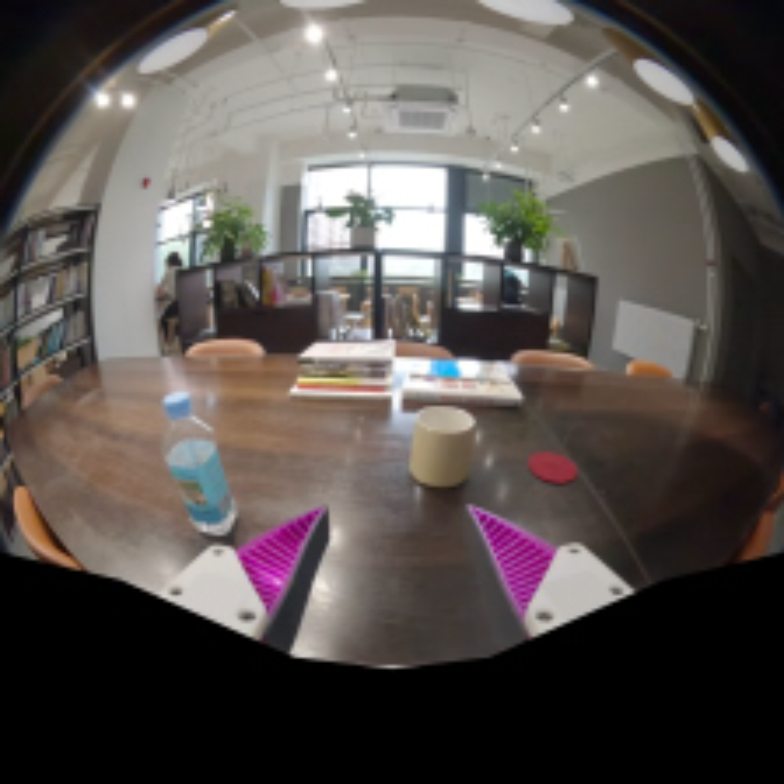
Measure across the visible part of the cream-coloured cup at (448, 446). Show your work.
Actual size ≈ 8.5 cm
Opposite edges: (411, 446), (474, 446)
Size in pixels = 474 − 411 = 63 px
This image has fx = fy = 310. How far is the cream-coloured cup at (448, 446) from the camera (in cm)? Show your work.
Distance from the camera = focal length × actual size ÷ size in pixels = 310 × 8.5 ÷ 63 = 41.8 cm
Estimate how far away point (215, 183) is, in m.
4.270
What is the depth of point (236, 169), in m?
4.196
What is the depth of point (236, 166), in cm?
415.9
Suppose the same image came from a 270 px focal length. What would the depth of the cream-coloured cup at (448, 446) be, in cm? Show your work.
Distance from the camera = focal length × actual size ÷ size in pixels = 270 × 8.5 ÷ 63 = 36.4 cm
